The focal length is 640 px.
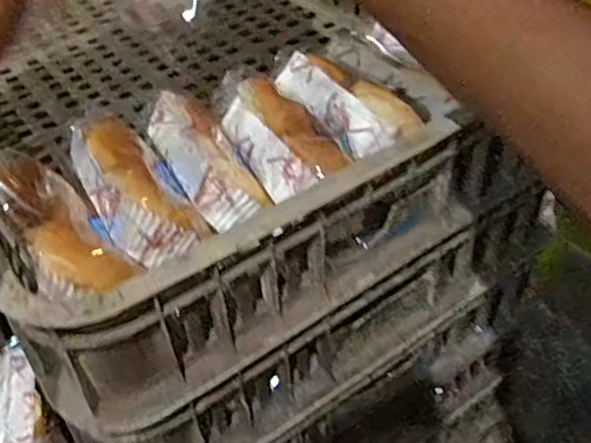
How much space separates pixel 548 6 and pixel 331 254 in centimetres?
17.7

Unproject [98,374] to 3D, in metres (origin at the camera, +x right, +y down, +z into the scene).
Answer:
(-0.102, 0.079, 0.330)

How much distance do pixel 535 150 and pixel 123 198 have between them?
0.214m

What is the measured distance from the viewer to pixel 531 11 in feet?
0.978

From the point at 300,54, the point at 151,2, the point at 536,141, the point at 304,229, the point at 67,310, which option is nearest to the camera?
the point at 67,310

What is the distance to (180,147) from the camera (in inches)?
15.93

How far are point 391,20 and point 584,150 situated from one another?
0.120 metres

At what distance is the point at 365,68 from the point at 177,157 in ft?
0.490

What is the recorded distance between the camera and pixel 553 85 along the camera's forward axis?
0.296m

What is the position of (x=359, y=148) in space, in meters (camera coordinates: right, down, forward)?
(0.039, -0.045, 0.395)

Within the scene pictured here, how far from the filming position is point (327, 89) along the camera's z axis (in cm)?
41.0

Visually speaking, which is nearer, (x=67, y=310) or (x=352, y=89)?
(x=67, y=310)

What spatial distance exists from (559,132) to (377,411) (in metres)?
0.306

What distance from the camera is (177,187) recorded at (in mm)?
399

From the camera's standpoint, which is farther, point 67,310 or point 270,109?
point 270,109

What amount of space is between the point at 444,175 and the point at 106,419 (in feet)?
0.781

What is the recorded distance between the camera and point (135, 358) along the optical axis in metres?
0.334

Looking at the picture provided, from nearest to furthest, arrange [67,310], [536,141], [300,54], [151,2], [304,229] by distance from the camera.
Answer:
[67,310]
[536,141]
[304,229]
[151,2]
[300,54]

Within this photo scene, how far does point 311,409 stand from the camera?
44.2cm

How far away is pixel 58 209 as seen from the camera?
37.5cm

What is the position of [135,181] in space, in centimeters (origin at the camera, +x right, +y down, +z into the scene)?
(-9.2, -2.3, 36.7)

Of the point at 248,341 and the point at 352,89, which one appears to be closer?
the point at 248,341

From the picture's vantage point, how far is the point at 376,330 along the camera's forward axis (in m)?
0.448
